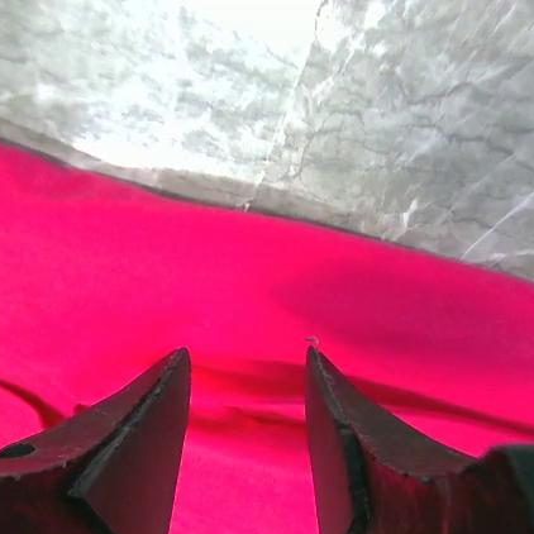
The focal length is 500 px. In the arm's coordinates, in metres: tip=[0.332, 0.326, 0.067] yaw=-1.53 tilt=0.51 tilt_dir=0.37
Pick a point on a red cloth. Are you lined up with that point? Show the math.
Red cloth: at (6, 268)
Going straight down, the gripper lands at: (269, 310)
Offset right in the image ~ -0.107 m
Offset up in the image ~ 0.011 m
Image right, in the arm's axes = (cos(yaw), sin(yaw)) = (cos(-1.53), sin(-1.53)) = (0.041, -0.999)
Image up, in the arm's axes = (-sin(yaw), cos(yaw)) = (0.999, 0.041)
Move = offset right * image right + offset up * image up = -0.107 * (0.041, -0.999) + 0.011 * (0.999, 0.041) = (0.007, 0.107) m
New position = tip + move = (0.332, 0.326) + (0.007, 0.107) = (0.339, 0.433) m
Length of the move = sqrt(0.007**2 + 0.107**2) = 0.107 m
Lined up (within 0.02 m)? 0.107 >= 0.02, so no
